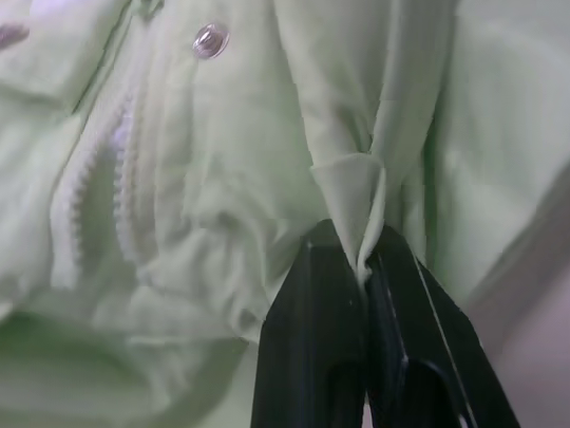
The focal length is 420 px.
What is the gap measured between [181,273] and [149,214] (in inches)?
0.62

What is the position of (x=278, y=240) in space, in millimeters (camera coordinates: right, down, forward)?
(-1, 6, 90)

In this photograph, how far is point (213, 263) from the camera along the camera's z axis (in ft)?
0.32

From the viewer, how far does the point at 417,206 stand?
3.51 inches

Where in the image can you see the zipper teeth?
(75,207)

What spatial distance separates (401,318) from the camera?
62 millimetres

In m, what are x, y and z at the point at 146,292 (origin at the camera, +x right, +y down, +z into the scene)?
(-0.034, 0.019, 0.103)

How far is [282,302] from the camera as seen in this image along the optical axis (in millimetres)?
69

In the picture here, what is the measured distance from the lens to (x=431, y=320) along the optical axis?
63 mm

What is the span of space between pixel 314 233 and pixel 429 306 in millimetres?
24

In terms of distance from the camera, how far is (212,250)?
0.316 feet

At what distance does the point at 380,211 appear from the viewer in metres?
0.08

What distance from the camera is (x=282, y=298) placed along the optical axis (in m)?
0.07
